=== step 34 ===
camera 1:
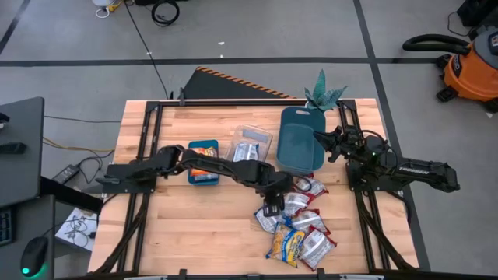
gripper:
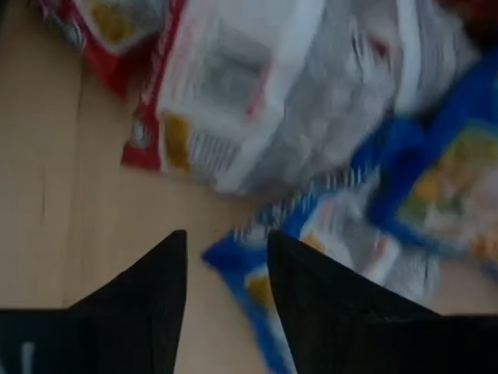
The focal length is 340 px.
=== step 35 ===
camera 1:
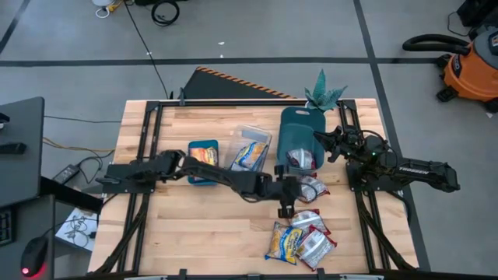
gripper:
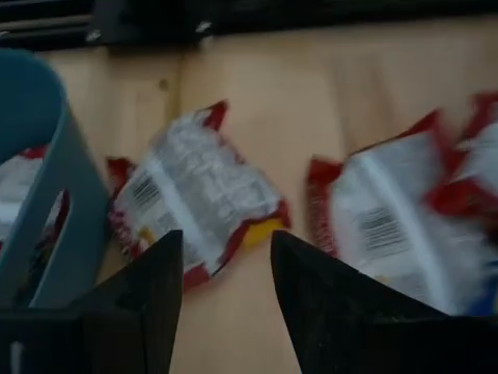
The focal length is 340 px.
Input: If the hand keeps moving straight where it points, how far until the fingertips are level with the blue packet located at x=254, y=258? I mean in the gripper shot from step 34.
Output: Measured along the approach axis, the fingertips are short of the blue packet located at x=254, y=258 by 0.3 inches.
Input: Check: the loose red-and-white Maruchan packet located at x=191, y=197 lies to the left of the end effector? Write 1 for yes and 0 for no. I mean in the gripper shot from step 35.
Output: 1
